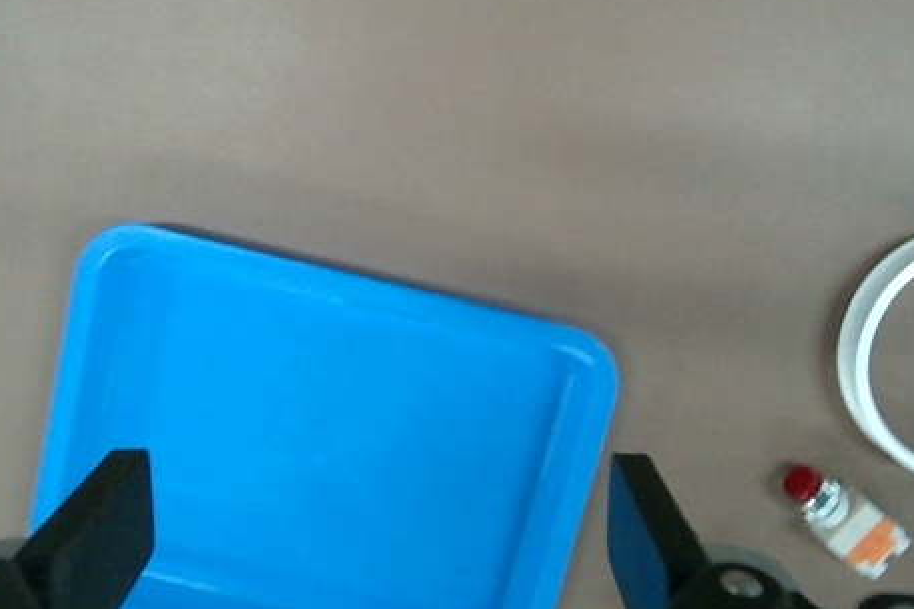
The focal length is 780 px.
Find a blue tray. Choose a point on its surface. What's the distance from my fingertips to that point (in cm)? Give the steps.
Where the fingertips would meet: at (380, 496), depth ≈ 16.4 cm
Blue tray: at (375, 449), depth ≈ 50.5 cm
Ahead = object depth − fingertip depth = 50.5 − 16.4 = 34.1 cm
Right of the fingertips ≈ -2.4 cm
Down from the fingertips ≈ 9.8 cm
Total distance = √(ahead² + right² + down²) = √(34.1² + (-2.4)² + 9.8²) = 35.6 cm
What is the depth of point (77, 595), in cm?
12.0
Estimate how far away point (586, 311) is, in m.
0.49
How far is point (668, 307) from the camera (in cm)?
49.3
